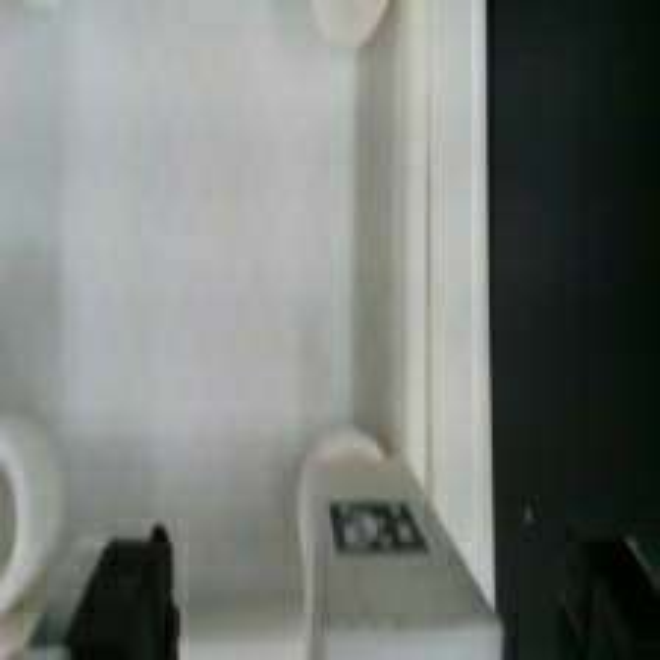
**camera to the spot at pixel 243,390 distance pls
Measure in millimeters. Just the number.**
172

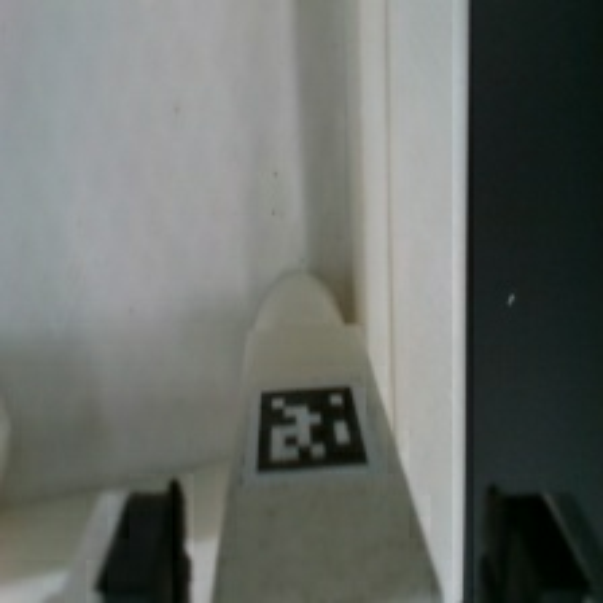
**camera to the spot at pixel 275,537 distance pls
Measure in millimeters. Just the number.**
69

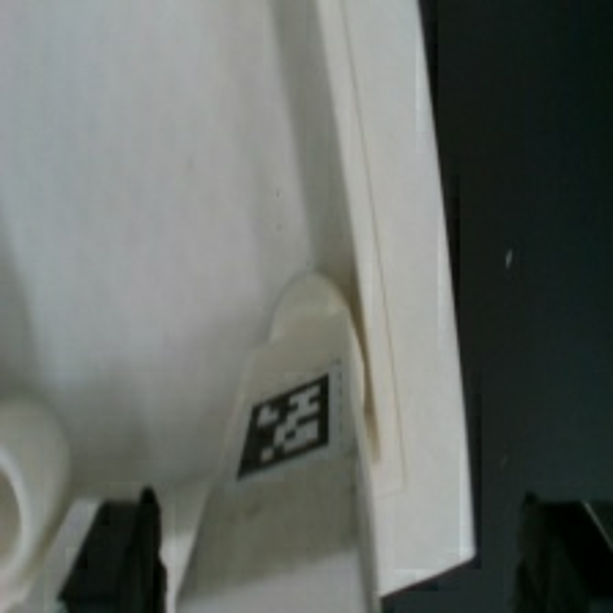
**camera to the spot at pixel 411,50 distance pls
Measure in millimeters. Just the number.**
125

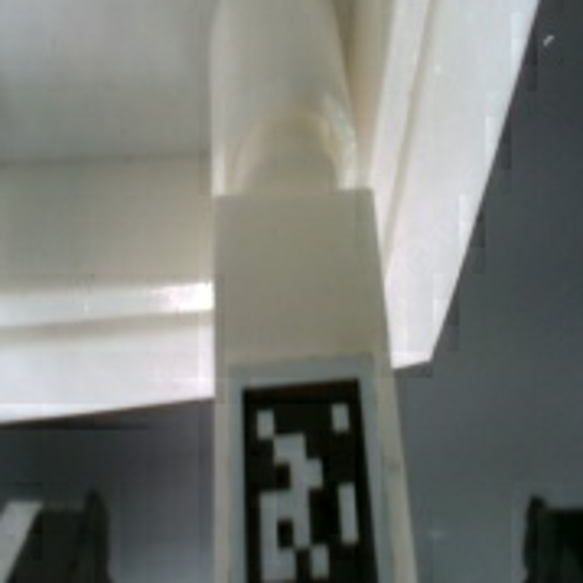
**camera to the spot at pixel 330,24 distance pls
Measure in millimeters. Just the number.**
118

